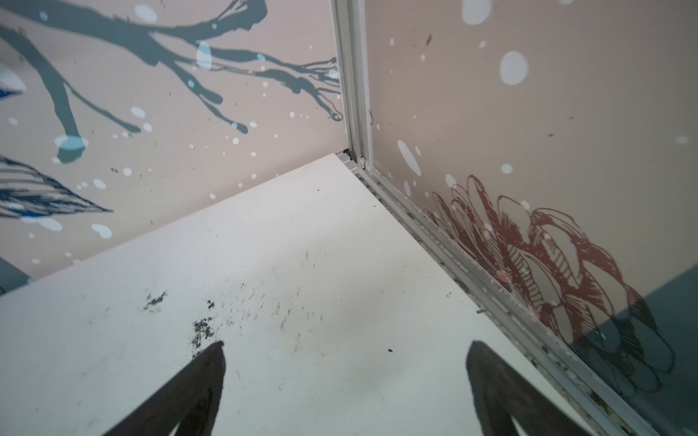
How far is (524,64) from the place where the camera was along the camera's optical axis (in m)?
0.19

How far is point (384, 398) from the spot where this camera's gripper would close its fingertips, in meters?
0.17

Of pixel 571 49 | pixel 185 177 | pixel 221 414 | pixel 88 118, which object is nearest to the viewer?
pixel 571 49

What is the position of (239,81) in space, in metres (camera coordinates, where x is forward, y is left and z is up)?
(0.369, 0.162, 0.189)

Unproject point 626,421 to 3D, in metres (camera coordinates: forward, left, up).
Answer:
(0.231, -0.264, -0.182)

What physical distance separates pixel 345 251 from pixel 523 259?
0.21 m

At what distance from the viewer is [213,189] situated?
439 mm

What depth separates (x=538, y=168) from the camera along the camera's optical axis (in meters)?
0.21

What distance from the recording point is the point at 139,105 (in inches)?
13.07

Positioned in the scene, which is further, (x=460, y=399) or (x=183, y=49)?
(x=183, y=49)

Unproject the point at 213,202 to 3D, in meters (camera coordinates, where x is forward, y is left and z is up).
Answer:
(0.450, 0.246, 0.022)

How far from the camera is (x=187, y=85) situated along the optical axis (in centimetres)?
34.4

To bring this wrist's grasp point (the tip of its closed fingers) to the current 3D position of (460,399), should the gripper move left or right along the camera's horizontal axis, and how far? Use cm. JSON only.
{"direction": "right", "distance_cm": 10.0}

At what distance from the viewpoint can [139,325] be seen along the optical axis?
0.30m

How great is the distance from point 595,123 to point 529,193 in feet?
0.25

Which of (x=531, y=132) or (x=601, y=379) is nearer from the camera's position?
(x=531, y=132)

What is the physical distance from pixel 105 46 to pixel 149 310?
0.30 metres

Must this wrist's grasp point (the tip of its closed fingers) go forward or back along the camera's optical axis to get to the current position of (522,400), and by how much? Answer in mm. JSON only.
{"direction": "back", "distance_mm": 28}

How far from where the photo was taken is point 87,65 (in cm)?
29.0

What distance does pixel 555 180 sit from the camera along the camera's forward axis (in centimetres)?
20.5

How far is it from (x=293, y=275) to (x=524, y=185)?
0.27 m

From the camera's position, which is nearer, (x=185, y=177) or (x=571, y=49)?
(x=571, y=49)

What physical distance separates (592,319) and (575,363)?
2.66 inches

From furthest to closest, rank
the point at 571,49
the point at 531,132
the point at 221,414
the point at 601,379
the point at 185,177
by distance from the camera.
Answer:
the point at 185,177
the point at 601,379
the point at 221,414
the point at 531,132
the point at 571,49

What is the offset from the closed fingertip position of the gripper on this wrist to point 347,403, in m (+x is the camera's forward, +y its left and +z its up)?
(0.130, 0.000, -0.111)

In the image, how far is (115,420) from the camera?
237 millimetres

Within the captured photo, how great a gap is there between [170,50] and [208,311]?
0.32 m
